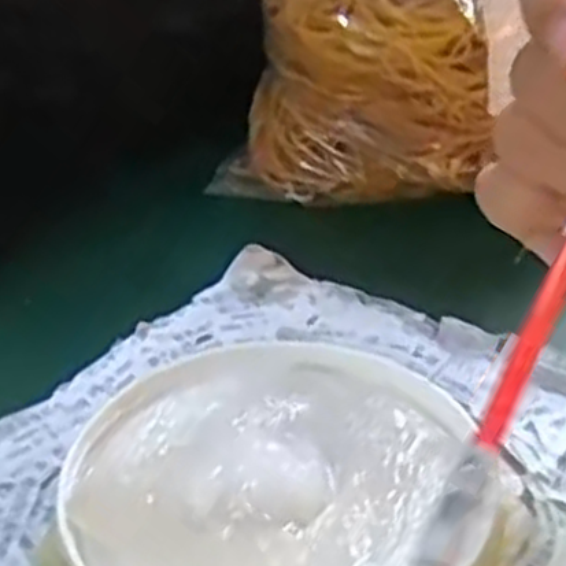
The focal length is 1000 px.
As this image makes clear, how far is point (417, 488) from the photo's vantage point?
0.917 feet

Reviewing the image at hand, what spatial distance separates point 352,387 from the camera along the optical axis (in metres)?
0.32

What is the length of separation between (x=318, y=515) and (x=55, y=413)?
0.10m

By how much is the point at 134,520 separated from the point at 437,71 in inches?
8.40

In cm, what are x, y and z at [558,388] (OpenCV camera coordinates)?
(9.2, 3.5, 32.8)

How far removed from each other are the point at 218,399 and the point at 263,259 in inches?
3.32

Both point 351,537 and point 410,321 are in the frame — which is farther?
point 410,321

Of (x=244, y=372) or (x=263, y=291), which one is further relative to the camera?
(x=263, y=291)

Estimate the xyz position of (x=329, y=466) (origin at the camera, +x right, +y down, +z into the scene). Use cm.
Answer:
(1.3, 5.3, 28.7)

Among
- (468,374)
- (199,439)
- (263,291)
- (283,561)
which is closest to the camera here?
(283,561)

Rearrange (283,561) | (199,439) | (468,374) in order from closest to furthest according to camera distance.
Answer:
(283,561)
(199,439)
(468,374)

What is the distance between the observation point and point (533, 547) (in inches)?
10.74

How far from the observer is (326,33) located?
0.40 meters

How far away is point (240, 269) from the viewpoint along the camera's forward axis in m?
0.38

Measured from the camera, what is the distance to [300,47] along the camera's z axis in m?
0.41

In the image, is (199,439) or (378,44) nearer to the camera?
(199,439)

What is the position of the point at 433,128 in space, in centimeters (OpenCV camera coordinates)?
(6.1, -6.2, 40.4)

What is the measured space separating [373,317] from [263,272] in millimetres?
46

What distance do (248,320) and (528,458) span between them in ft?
0.38

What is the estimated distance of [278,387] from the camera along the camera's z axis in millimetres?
314

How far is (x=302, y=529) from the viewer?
26.9 cm

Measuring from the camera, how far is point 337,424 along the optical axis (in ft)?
0.99

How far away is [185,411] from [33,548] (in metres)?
0.06
